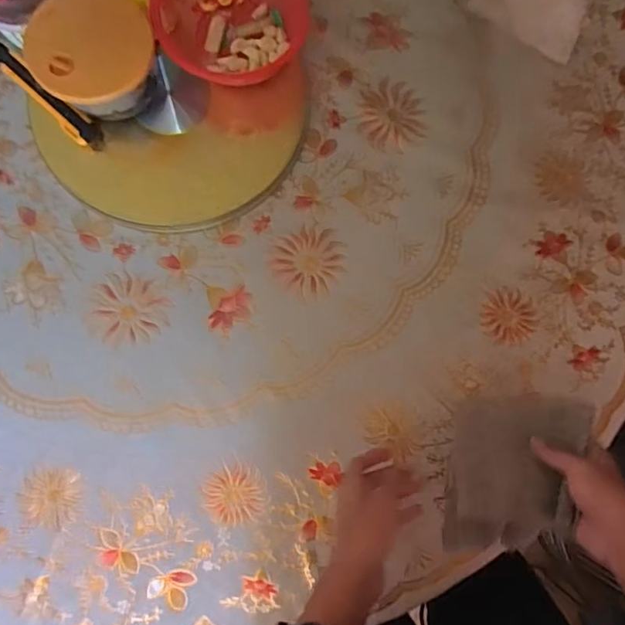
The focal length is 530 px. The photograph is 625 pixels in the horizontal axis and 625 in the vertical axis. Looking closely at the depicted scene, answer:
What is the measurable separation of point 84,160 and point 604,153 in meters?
0.646

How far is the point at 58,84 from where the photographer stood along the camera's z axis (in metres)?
0.600

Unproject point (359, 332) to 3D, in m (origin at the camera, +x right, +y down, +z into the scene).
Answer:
(0.060, 0.026, 0.637)

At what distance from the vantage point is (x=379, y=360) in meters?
0.628

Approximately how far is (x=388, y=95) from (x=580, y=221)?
0.961 ft

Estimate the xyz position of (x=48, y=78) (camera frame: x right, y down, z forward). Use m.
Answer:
(-0.271, -0.242, 0.599)

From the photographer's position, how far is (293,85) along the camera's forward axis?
0.686 metres

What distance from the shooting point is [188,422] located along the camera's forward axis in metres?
0.624

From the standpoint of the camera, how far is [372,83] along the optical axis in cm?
68.8

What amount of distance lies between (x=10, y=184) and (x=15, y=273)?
10.9 centimetres

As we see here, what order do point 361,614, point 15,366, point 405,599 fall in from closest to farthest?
point 361,614, point 405,599, point 15,366

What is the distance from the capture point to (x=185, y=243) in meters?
0.658

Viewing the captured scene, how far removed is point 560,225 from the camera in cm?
64.6

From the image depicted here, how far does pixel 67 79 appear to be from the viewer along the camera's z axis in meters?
0.601

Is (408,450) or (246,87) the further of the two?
(246,87)

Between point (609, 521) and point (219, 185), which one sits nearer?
point (609, 521)

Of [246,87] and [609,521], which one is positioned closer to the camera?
[609,521]

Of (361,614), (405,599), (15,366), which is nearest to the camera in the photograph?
(361,614)

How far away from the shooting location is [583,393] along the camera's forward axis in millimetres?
606

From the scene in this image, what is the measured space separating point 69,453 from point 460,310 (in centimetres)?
48.2

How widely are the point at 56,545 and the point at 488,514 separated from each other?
0.475 m

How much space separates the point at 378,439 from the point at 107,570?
0.334 metres

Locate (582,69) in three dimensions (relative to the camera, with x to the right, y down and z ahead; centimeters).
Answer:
(36.0, -32.1, 68.4)
